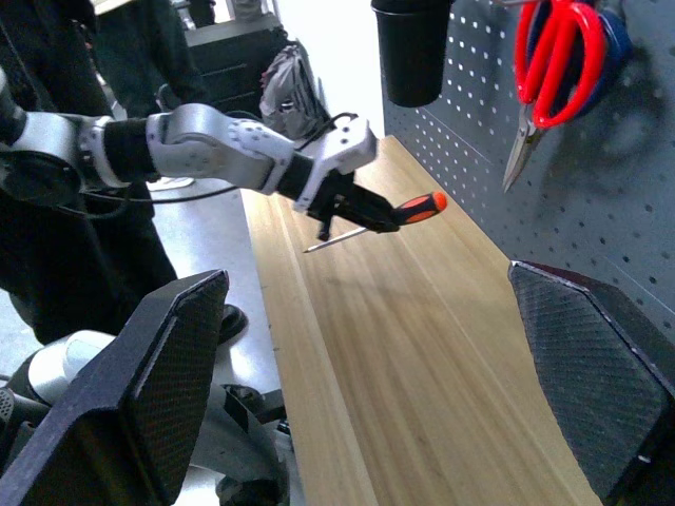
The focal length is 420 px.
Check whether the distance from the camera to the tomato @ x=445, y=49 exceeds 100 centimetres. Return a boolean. I can't spot any tomato.
